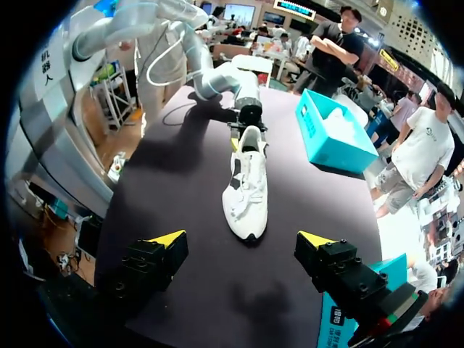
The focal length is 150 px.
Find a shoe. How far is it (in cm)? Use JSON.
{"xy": [245, 193], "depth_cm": 33.6}
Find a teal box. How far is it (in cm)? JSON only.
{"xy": [328, 151], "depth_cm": 47.1}
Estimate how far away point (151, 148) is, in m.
0.461
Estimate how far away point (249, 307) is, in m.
0.261
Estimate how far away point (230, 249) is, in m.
0.339
